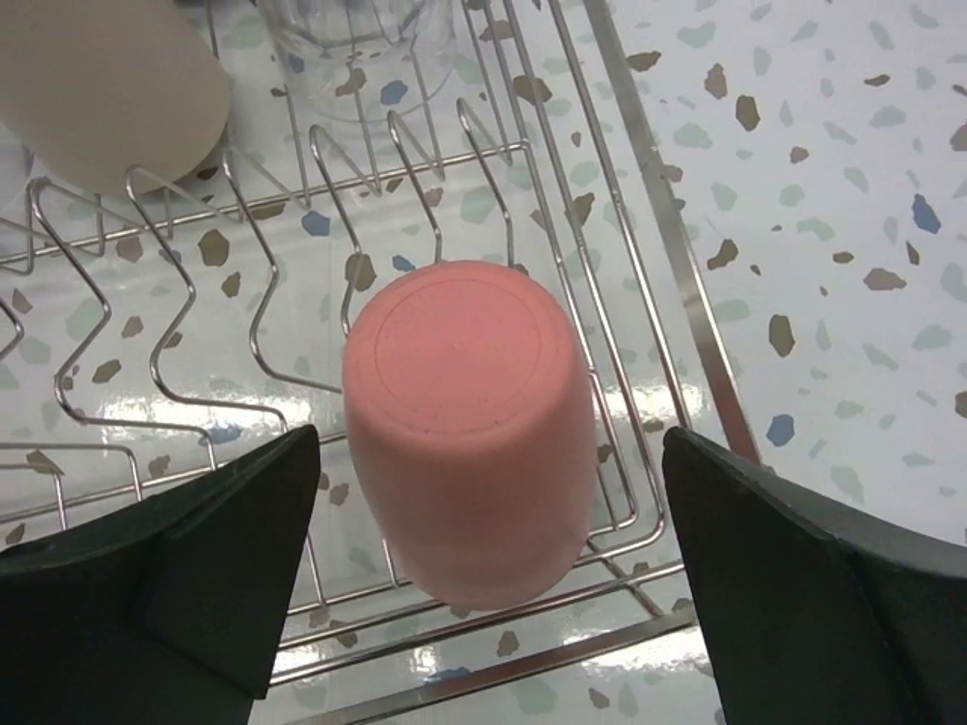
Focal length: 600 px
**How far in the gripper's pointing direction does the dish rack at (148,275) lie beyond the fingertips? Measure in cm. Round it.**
13

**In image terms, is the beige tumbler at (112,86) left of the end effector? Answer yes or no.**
yes

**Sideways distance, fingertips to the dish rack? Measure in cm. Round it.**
left by 16

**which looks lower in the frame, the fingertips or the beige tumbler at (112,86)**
the fingertips

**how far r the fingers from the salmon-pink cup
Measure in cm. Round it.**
3

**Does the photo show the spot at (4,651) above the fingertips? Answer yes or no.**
no

